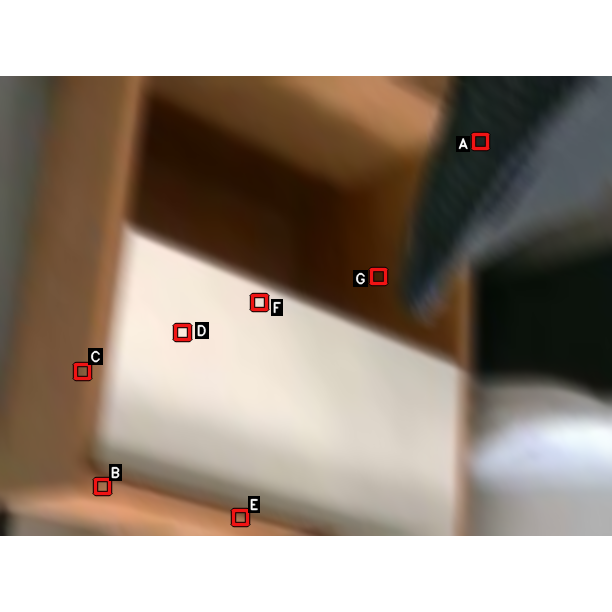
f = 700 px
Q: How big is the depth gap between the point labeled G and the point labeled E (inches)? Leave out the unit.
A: 12.7
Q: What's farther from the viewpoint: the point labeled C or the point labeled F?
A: point labeled F
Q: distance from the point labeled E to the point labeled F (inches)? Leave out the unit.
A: 5.3
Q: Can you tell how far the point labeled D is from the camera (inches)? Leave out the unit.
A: 21.1
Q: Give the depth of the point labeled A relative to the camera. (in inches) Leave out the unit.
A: 4.0
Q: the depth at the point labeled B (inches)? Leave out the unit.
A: 18.5
